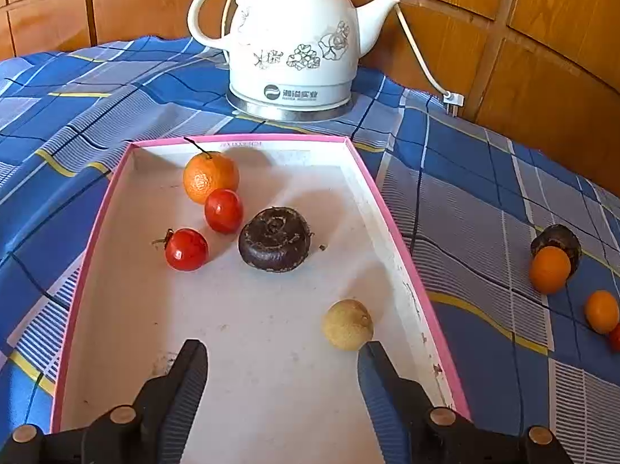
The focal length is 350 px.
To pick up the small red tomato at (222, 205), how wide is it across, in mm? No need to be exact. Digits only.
25

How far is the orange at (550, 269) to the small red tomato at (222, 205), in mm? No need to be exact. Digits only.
254

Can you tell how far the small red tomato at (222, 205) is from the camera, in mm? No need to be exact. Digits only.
219

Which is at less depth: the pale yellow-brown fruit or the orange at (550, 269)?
pale yellow-brown fruit

